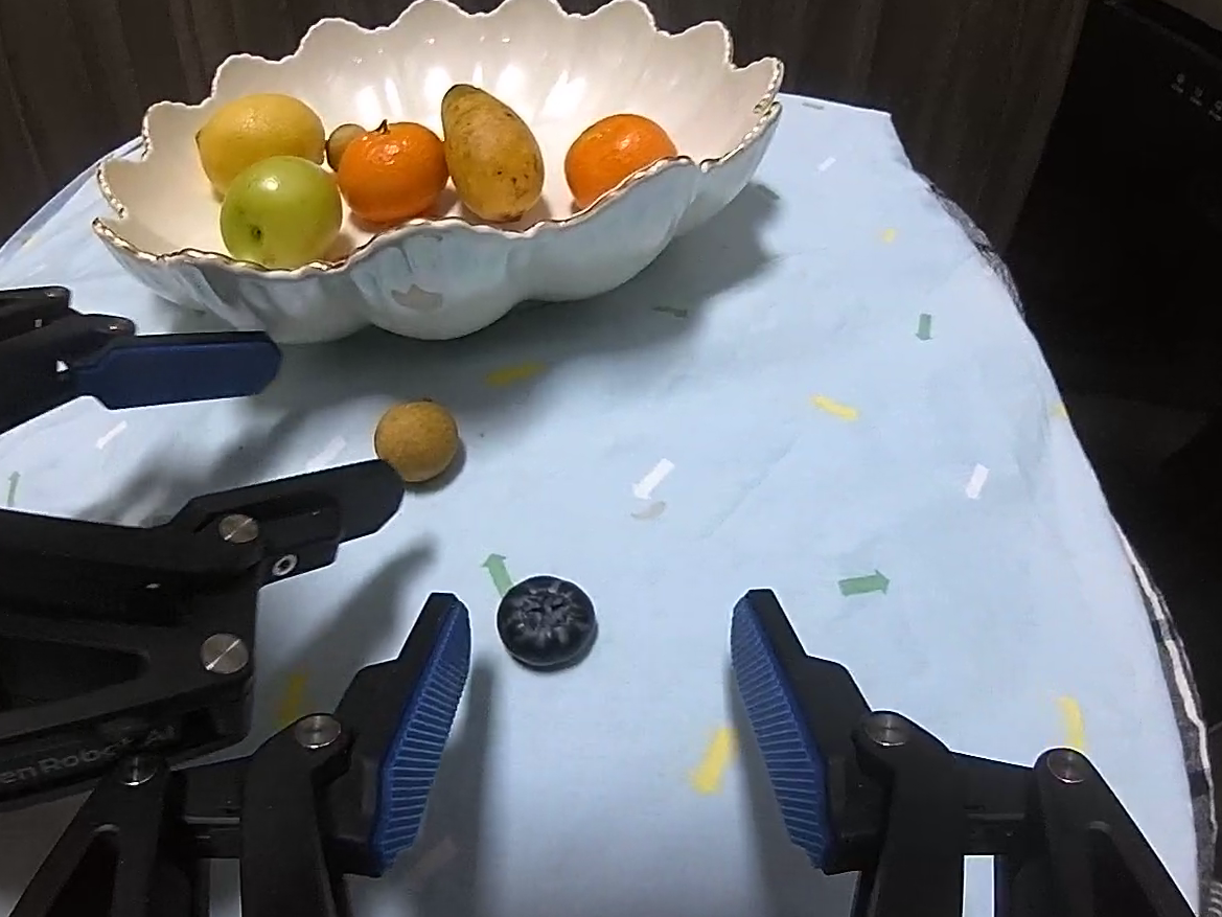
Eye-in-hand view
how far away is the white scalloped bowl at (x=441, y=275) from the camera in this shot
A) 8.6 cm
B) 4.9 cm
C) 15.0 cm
C
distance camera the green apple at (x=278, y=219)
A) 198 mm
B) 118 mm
A
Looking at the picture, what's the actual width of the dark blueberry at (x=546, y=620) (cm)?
2.1 cm.
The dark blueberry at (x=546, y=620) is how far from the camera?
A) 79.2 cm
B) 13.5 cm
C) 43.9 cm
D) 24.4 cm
B
